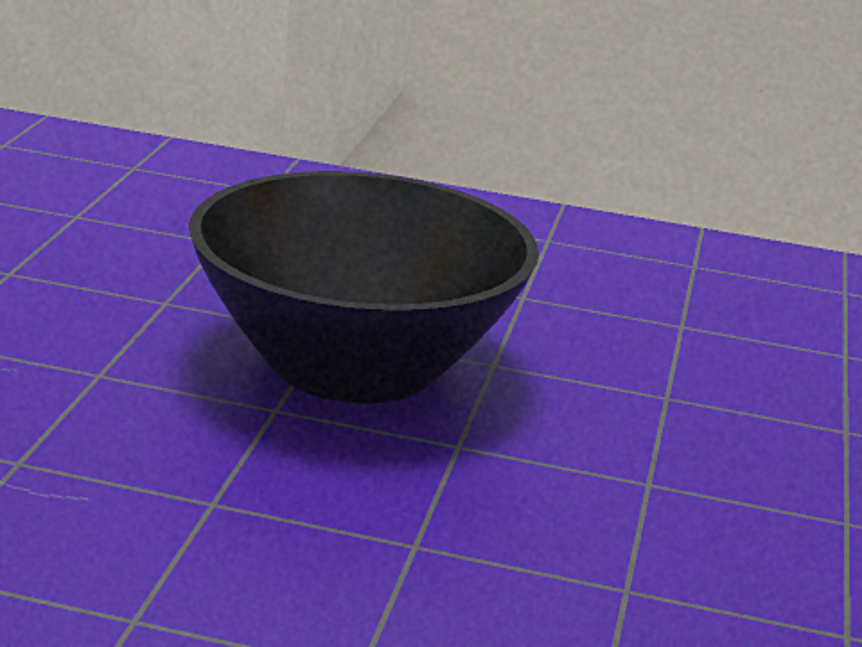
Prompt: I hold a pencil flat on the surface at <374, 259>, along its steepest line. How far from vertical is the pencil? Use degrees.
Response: 34 deg.

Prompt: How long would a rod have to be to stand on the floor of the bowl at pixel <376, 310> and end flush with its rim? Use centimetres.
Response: 3.6 centimeters.

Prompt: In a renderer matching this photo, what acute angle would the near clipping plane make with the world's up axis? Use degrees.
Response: 25 deg.

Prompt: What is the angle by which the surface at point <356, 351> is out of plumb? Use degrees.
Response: 31 deg.

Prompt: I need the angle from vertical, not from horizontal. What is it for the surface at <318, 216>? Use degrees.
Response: 29 deg.

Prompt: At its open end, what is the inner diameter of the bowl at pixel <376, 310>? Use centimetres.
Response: 8.8 centimeters.

